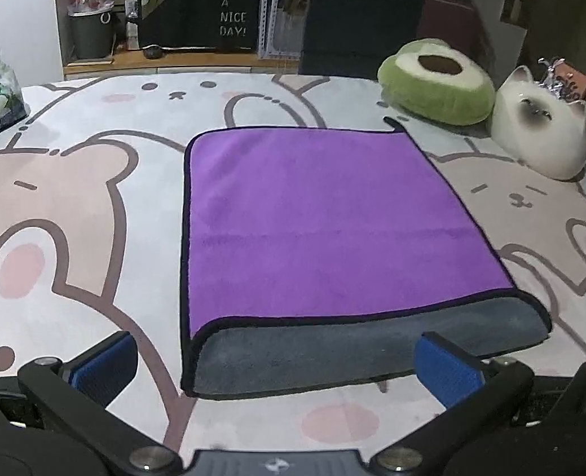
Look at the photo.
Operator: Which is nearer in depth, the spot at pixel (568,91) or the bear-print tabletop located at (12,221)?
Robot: The bear-print tabletop located at (12,221)
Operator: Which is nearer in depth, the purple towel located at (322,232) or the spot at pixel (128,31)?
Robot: The purple towel located at (322,232)
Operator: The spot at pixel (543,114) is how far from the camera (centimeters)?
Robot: About 49.2cm
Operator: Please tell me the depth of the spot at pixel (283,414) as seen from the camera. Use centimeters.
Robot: About 24.9cm
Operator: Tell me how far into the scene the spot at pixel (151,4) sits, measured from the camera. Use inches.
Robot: About 70.1in
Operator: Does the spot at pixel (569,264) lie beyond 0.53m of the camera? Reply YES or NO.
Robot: NO
